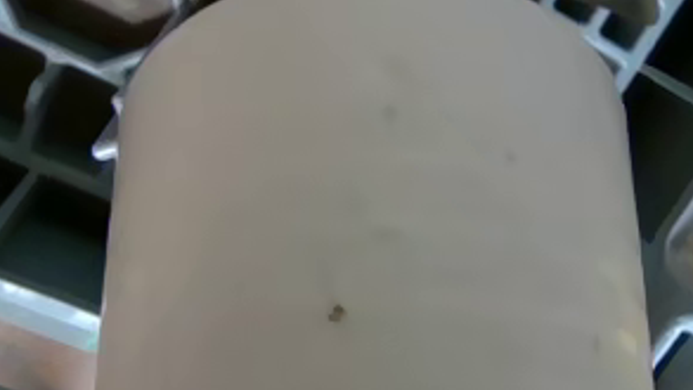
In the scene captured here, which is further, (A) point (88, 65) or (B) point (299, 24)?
(A) point (88, 65)

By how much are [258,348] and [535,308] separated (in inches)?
1.01

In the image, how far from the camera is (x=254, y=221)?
7.2 centimetres

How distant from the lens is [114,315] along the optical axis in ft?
0.263

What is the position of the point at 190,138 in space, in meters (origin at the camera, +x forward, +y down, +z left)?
(0.079, -0.006, 0.016)

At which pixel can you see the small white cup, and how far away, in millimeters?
(377, 322), 67 millimeters

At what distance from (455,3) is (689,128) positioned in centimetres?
11.2

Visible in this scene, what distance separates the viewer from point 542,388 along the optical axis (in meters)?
0.068

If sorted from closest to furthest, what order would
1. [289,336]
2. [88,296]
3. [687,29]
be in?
1. [289,336]
2. [88,296]
3. [687,29]

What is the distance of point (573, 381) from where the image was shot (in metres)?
0.070

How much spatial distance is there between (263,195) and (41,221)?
0.435ft

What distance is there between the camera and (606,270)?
0.079m

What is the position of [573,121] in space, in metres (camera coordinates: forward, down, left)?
(0.083, -0.008, -0.024)

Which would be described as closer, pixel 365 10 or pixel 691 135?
pixel 365 10

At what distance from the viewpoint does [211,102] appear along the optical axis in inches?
3.13

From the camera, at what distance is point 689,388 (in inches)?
5.47

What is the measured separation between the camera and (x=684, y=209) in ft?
0.506
